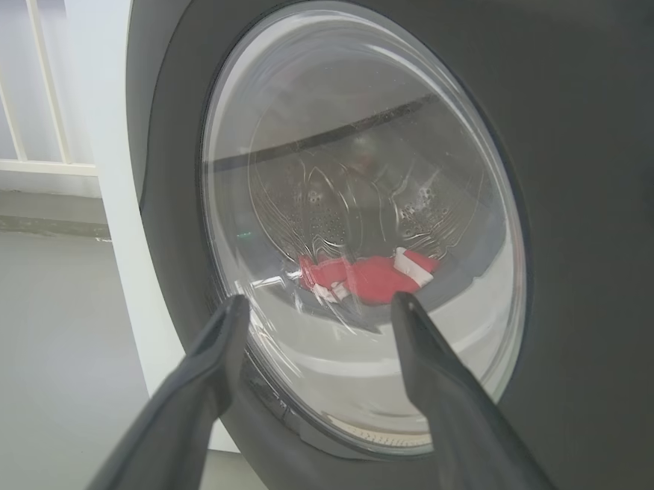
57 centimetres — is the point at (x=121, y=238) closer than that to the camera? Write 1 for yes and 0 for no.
1
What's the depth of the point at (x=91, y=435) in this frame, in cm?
60.6 centimetres
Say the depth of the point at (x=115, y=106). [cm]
35.4 centimetres
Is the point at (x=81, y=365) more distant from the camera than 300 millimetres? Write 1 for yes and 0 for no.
1
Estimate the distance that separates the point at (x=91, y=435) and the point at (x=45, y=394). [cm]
15.4 centimetres
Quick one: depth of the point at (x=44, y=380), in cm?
69.4 centimetres
